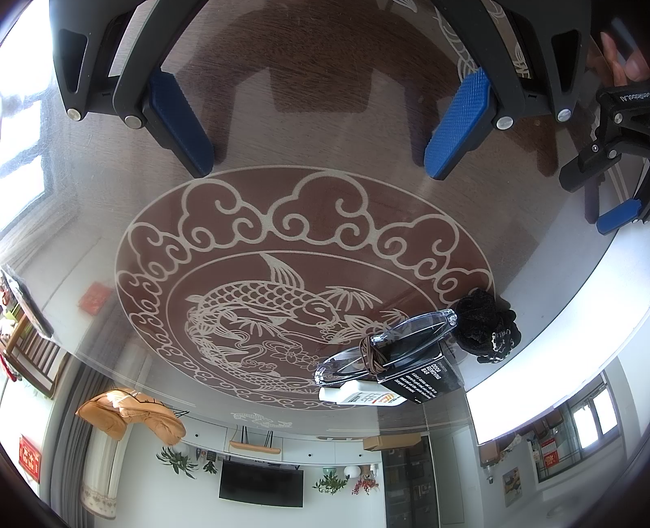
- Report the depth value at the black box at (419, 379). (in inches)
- The black box at (419, 379) sits about 6.7 inches away.
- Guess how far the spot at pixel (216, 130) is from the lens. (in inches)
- That's 3.9 inches.
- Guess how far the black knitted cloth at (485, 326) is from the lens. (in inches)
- About 5.7 inches.
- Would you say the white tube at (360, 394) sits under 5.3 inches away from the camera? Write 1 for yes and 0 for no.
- 0
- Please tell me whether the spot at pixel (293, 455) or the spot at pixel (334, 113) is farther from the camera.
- Probably the spot at pixel (293, 455).
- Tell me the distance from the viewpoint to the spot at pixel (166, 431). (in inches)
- Somewhere near 49.3 inches.
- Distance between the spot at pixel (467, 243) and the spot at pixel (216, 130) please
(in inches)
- Best guess: 5.9 inches.
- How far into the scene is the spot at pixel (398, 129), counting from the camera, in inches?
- The depth is 3.9 inches.
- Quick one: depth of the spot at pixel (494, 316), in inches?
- It's 5.8 inches away.
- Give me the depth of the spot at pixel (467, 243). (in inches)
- About 5.2 inches from the camera.
